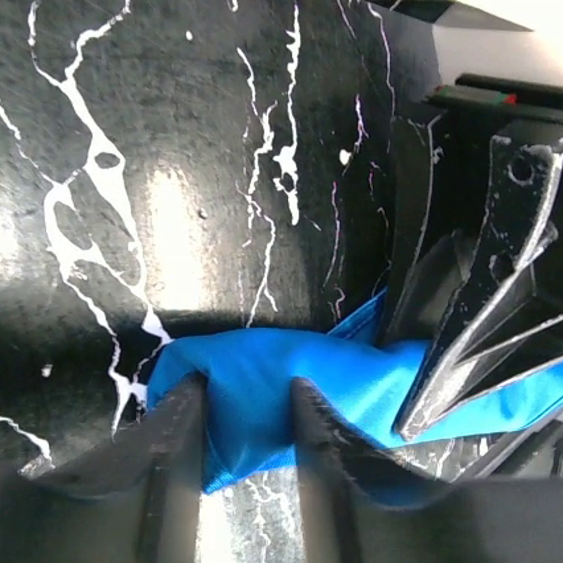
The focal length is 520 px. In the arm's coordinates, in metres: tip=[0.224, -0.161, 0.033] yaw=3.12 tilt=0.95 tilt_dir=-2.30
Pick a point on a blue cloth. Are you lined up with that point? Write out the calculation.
Blue cloth: at (250, 366)
Spot straight below the gripper: (253, 388)
Offset right in the picture ≈ 0.001 m
Offset up in the picture ≈ 0.005 m
Picture right, in the arm's axes = (cos(yaw), sin(yaw)) = (cos(3.12), sin(3.12)) = (-1.000, 0.022)
Picture up, in the arm's axes = (-sin(yaw), cos(yaw)) = (-0.022, -1.000)
Move = offset right × picture right + offset up × picture up = 0.001 × (-1.000, 0.022) + 0.005 × (-0.022, -1.000) = (-0.001, -0.005) m
New position = tip + move = (0.224, -0.161) + (-0.001, -0.005) = (0.223, -0.166) m
Distance to move = √((-0.001)² + (-0.005)²) = 0.005 m
Lined up (within 0.02 m)? 0.005 < 0.02, so yes
